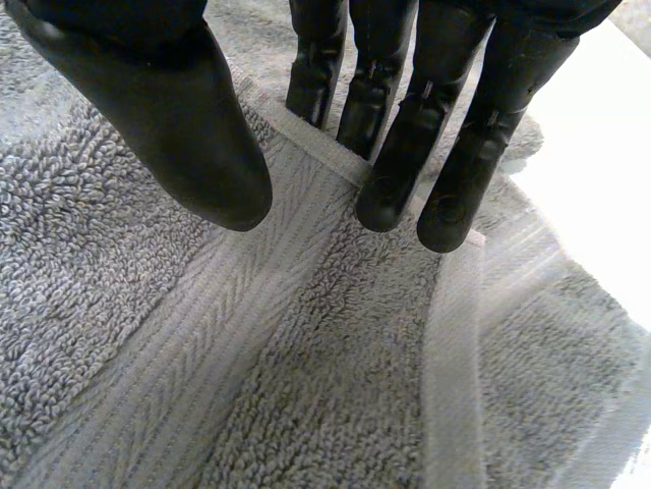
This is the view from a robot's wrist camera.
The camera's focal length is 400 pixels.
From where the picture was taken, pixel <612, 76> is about forty-three centimetres away.
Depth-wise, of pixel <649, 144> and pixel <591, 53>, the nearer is pixel <649, 144>.
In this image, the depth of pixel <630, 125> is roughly thirty-nine centimetres.
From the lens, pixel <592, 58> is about forty-four centimetres away.
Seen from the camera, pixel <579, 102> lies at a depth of thirty-eight centimetres.
